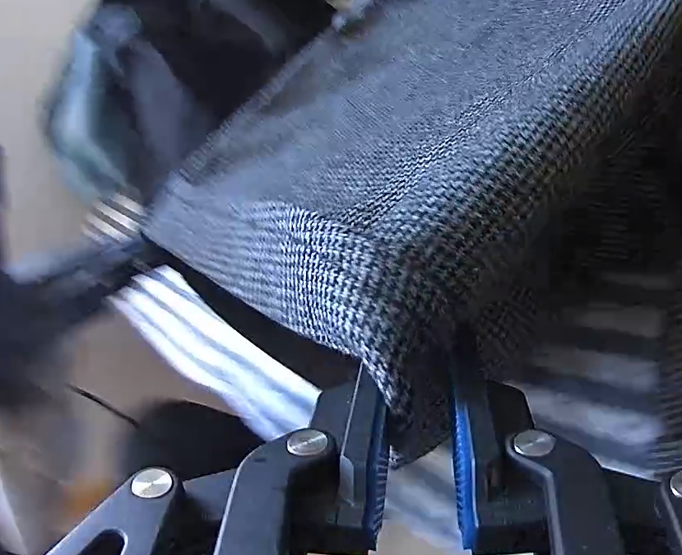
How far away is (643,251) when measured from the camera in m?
0.166

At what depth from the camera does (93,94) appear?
43.7cm

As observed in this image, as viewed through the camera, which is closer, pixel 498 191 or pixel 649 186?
pixel 498 191

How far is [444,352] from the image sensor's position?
10.5 cm

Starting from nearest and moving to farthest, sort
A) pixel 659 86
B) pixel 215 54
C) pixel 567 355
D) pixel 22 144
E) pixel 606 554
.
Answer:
pixel 606 554, pixel 659 86, pixel 567 355, pixel 215 54, pixel 22 144

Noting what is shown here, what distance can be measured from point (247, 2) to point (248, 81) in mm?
58

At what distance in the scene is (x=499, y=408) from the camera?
0.089 metres

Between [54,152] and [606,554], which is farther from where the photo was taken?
[54,152]

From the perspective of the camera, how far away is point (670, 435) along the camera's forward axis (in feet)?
0.481

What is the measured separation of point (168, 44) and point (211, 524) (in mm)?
354

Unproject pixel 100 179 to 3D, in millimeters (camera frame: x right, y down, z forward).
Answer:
(-293, -107, 559)

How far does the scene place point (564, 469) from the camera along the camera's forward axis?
6.9 centimetres

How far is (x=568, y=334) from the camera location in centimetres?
18.5

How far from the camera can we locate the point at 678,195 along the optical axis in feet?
0.508

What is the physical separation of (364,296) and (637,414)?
127 millimetres

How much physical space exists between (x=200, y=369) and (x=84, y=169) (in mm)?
352

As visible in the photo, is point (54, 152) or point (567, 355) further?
point (54, 152)

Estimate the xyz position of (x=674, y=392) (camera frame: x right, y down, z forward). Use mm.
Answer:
(114, 45, 149)

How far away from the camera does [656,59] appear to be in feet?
0.446

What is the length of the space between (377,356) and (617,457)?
124mm

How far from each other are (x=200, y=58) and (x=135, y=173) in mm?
192

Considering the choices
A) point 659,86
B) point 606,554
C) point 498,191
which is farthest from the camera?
point 659,86

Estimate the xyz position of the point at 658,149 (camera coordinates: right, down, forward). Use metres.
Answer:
(0.116, -0.045, 0.156)
